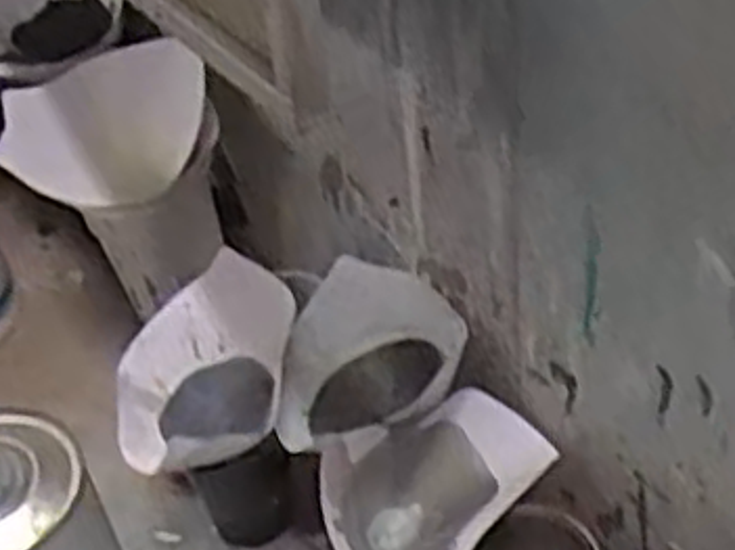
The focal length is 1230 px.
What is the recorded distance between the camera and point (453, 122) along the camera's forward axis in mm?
575

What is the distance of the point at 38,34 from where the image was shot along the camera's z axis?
2.815 feet

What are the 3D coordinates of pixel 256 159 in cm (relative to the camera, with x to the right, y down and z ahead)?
(-6.9, -7.2, 77.9)

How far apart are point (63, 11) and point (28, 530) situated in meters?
0.39

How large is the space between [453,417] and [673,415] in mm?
147

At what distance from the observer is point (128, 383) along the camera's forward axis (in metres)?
0.69

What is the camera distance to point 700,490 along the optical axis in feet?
1.78

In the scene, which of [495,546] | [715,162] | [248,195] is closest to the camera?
[715,162]

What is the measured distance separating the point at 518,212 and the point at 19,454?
0.27 meters

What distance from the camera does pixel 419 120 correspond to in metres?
0.59

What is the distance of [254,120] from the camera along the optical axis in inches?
28.73

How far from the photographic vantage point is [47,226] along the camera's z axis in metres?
0.90

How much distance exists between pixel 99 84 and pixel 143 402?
20.5 cm

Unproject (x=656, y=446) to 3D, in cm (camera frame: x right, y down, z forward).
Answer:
(13.2, 7.8, 55.5)

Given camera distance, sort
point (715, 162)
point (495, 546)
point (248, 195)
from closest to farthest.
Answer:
point (715, 162)
point (495, 546)
point (248, 195)

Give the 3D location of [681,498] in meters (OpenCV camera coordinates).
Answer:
(0.145, 0.104, 0.562)

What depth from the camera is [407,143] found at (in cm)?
61.5

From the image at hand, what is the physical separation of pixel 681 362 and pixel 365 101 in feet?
0.71

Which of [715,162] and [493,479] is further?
[493,479]

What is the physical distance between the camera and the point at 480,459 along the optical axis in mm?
653

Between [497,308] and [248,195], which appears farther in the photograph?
[248,195]

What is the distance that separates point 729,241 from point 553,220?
11.3 cm
